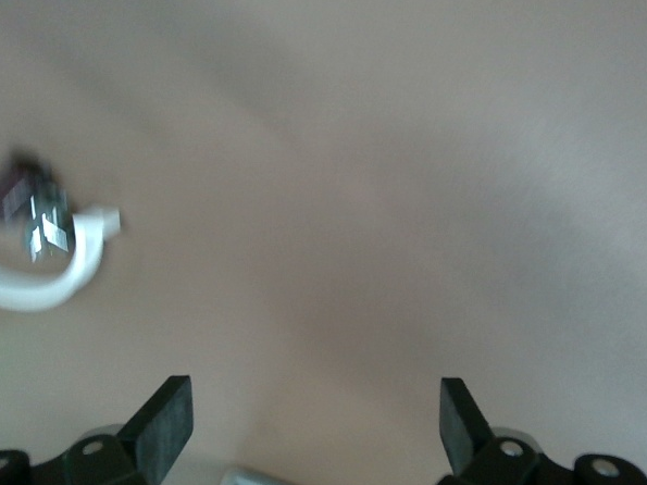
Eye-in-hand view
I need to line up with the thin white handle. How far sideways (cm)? left 28.4
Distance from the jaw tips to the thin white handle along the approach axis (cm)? 21.5
